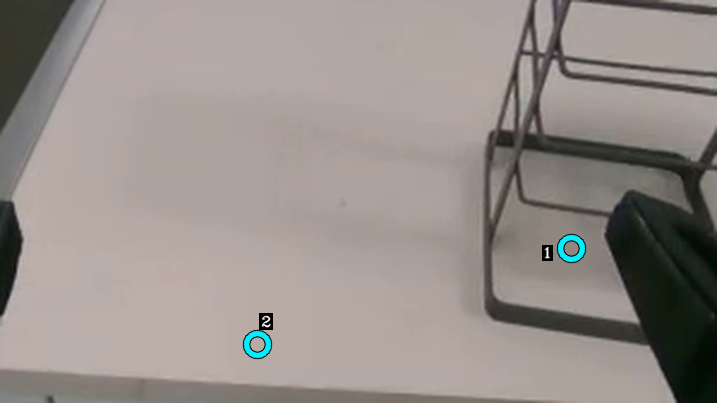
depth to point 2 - 32.5 cm
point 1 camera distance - 39.8 cm
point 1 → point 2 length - 16.5 cm
